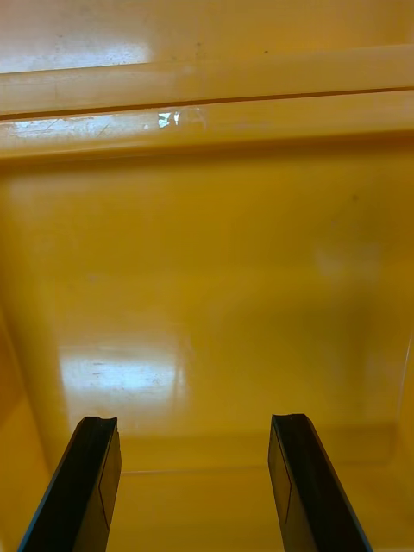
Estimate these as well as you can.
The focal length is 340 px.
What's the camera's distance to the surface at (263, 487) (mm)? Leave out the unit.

281

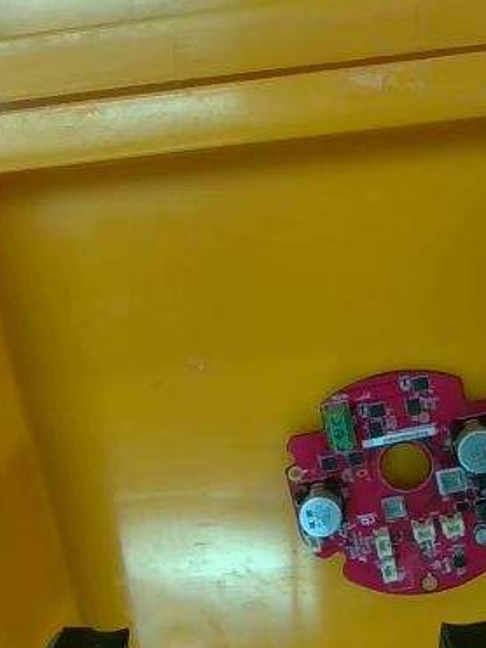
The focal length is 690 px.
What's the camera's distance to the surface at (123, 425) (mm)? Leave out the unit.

276

